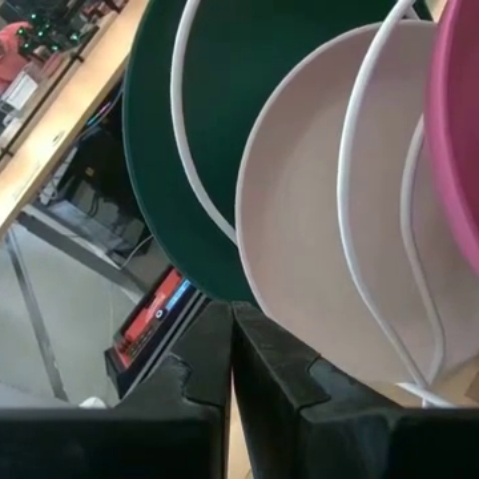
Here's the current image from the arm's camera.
- To get my fingers lined up with the large dark green plate at (254, 35), which way and how far do I move sideways, in metres? Reply in plain English.
- Around 0.023 metres right.
